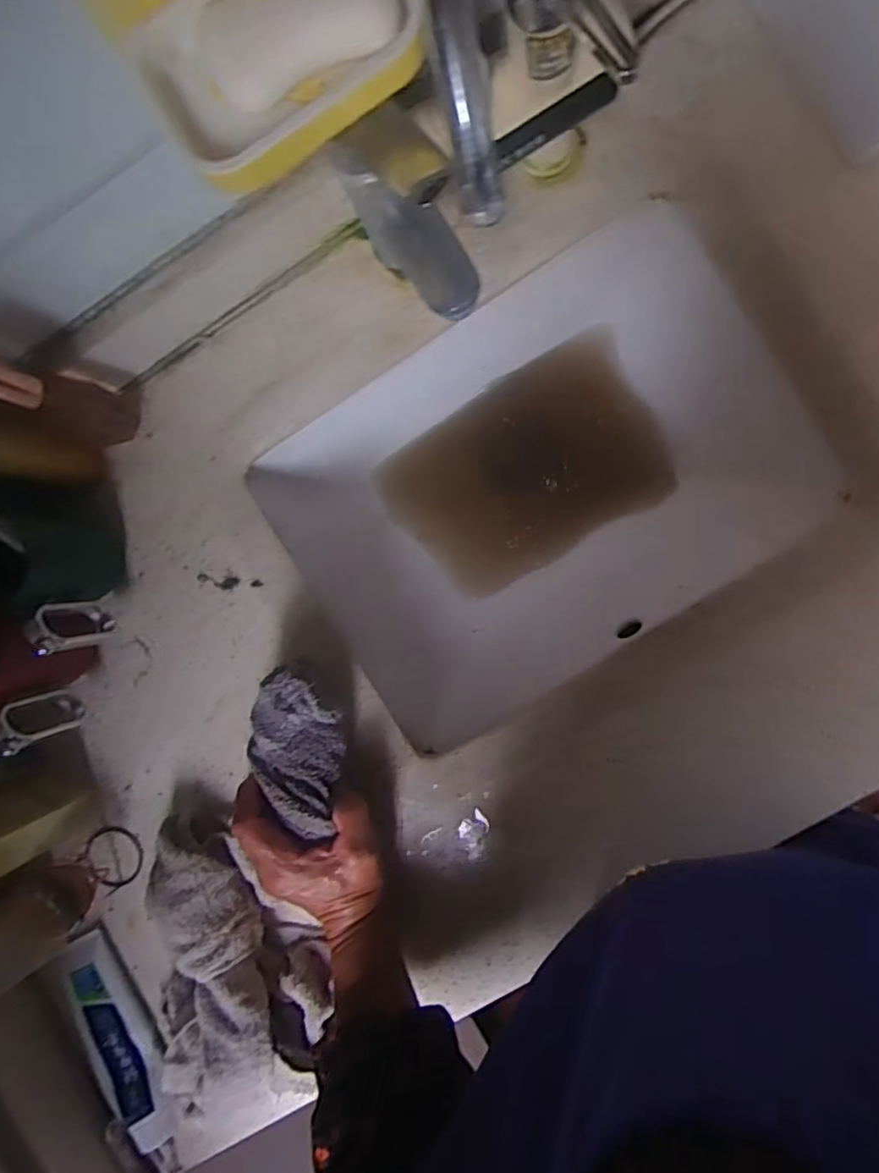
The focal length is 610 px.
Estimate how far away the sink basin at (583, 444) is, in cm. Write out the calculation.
Edges: (329, 618), (765, 341)
Real span ≈ 46.4 cm
Span in the image = √((765 − 329)² + (618 − 341)²) = 517 px
Distance = focal length × real span / span in the image = 610 × 46.4 / 517 = 54.7 cm
